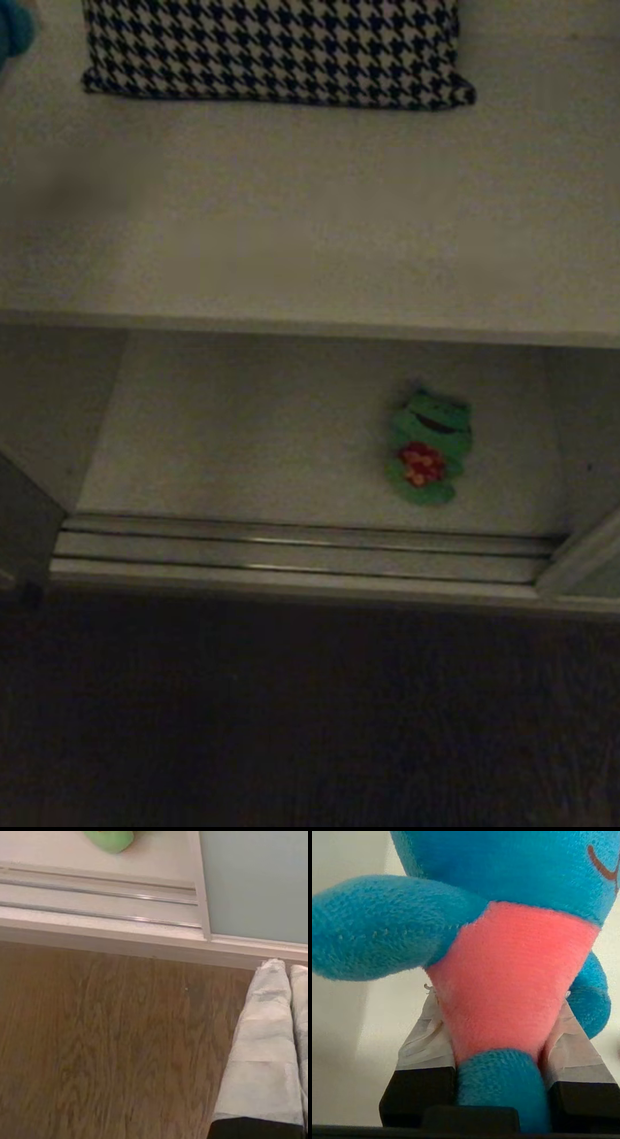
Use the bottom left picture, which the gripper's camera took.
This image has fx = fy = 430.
i need the depth for the spot at pixel (143, 951)
(in m) Round it.
Answer:
0.73 m
how far the spot at pixel (174, 1060) from the spot at pixel (56, 1012)
(in m) Round it.
Answer:
0.21 m
The spot at pixel (60, 1077) is how far from the camera? (in m) Round it.
Answer:
0.69 m
Could you estimate how far the spot at pixel (174, 1060) is from the camera? (in m) Round it.
Answer:
0.67 m
Where along the depth axis is the spot at pixel (106, 885), counting from the camera? (in m) Round it.
Answer:
0.72 m
I'd like the distance from the camera to the spot at pixel (58, 994). (in m) Round it.
Answer:
0.74 m
What's the camera's distance to the spot at pixel (56, 1012)? (in m) Round it.
Answer:
0.73 m
the depth at the spot at pixel (230, 1012)? (in m) Round it.
Answer:
0.68 m
